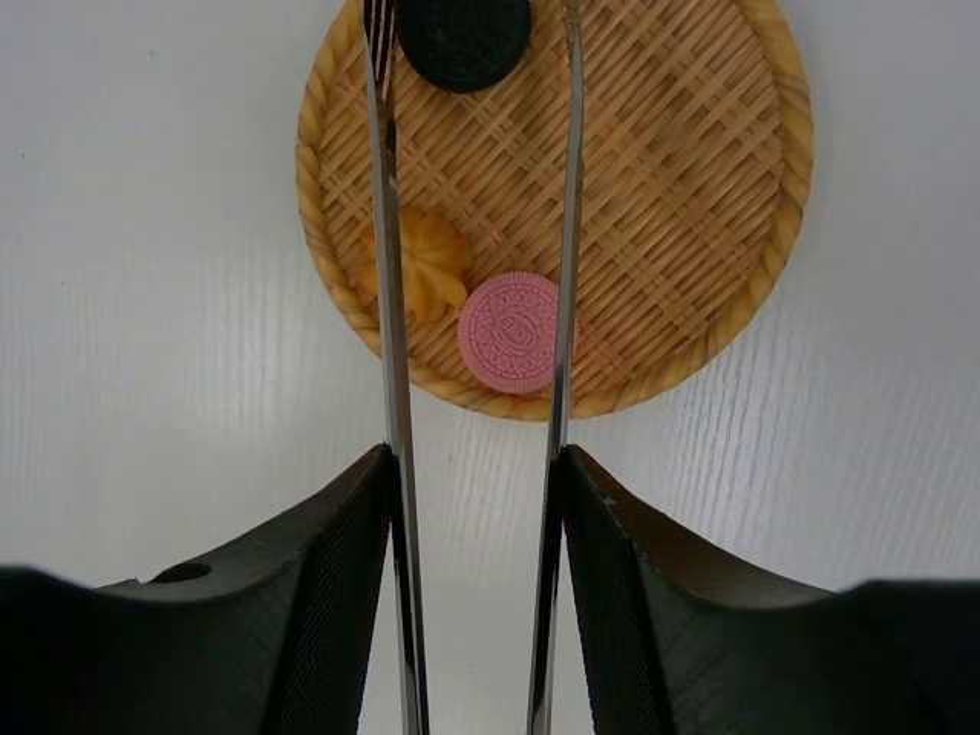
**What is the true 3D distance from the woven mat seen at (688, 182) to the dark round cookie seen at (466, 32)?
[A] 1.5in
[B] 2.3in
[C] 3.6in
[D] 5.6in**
[C] 3.6in

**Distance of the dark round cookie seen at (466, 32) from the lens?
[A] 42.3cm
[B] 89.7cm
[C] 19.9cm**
[C] 19.9cm

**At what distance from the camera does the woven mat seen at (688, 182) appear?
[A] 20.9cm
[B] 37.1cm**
[A] 20.9cm

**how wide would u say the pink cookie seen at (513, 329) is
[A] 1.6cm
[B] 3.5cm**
[B] 3.5cm

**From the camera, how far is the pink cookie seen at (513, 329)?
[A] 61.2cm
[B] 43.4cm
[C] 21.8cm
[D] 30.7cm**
[C] 21.8cm

